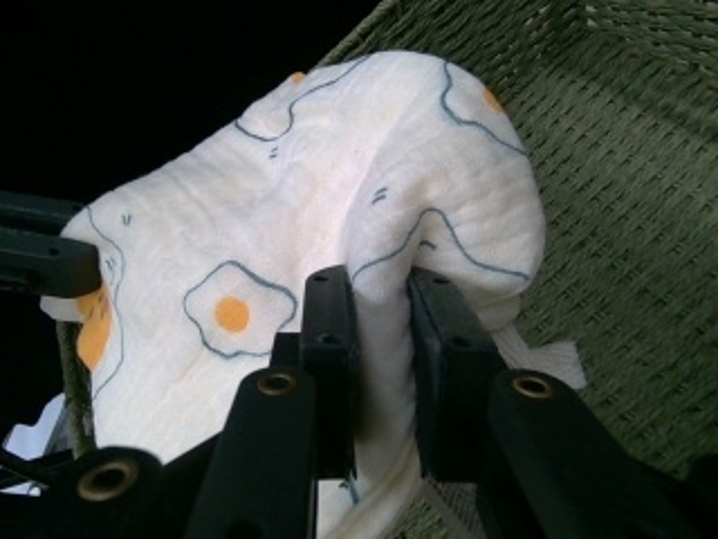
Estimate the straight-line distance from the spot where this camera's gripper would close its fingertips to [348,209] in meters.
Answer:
0.022

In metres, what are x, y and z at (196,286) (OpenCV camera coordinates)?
(-0.043, 0.004, 0.125)

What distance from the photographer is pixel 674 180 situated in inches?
10.66

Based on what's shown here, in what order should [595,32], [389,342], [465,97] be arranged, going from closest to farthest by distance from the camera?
[389,342]
[465,97]
[595,32]

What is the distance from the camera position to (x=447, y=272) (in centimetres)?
10.8

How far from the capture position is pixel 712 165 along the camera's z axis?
0.266m

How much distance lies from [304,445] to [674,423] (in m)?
0.225

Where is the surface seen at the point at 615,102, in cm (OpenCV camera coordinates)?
(15.7, -10.3, 30.9)

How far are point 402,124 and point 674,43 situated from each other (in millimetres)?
259

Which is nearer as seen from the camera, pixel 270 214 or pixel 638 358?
pixel 270 214

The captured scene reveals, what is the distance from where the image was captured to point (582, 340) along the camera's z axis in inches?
10.04

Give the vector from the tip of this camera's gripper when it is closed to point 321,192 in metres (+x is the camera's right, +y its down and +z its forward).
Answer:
(-0.011, -0.026, 0.012)

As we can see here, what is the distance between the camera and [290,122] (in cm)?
14.8

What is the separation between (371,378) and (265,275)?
1.64 inches

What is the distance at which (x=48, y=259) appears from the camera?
15.0cm

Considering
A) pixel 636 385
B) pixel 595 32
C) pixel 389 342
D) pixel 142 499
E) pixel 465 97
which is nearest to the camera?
pixel 142 499

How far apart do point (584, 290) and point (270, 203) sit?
0.200 m

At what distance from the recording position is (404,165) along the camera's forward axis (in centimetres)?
10.6

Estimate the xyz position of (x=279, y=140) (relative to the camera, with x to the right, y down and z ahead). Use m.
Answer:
(-0.025, -0.040, 0.149)

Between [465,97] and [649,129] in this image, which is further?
[649,129]

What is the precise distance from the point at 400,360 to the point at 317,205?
5.0 centimetres

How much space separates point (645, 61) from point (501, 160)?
0.890 feet

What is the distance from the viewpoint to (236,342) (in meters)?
0.116

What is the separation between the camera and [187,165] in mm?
163

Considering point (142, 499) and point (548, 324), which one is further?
point (548, 324)

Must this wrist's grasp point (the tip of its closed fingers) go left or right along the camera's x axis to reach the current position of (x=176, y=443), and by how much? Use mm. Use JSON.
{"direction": "left", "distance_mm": 46}

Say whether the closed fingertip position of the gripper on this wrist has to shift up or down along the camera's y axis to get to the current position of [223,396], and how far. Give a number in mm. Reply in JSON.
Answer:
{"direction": "down", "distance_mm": 24}
